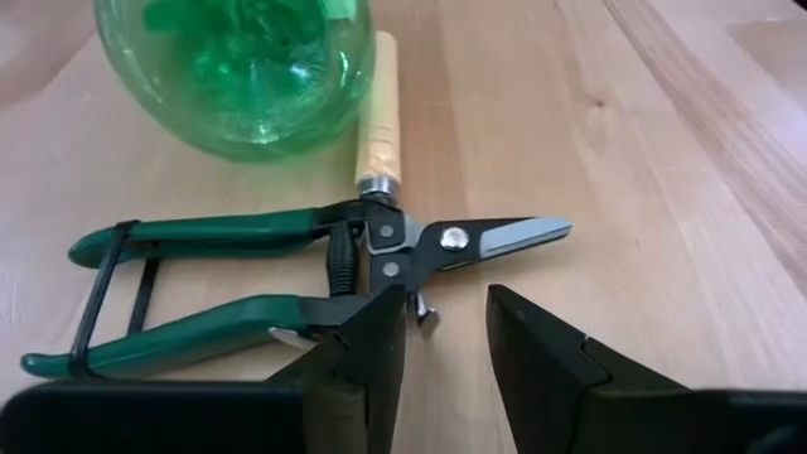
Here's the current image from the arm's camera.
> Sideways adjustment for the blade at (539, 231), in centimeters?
3.3 cm right
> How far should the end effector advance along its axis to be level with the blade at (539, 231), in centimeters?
about 2.9 cm
